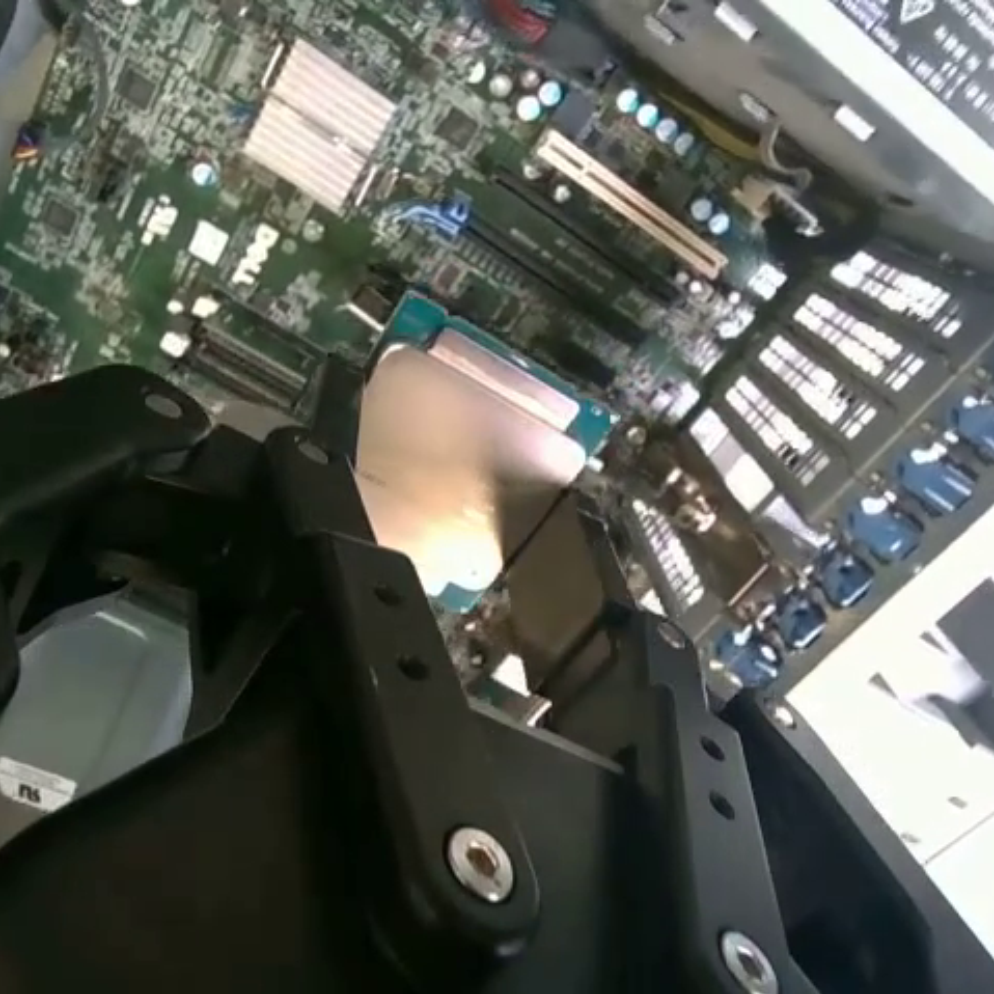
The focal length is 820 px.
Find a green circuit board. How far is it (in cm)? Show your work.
Position in the image: (111, 212)
Edge pixels: (5, 201), (729, 201)
Size in pixels = 729 - 5 = 724 px
Real size ≈ 28.4 cm
Depth = focal length · real size / size in pixels = 820 · 28.4 / 724 = 32.2 cm
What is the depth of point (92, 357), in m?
0.35
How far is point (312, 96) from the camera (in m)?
0.30
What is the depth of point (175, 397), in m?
0.11
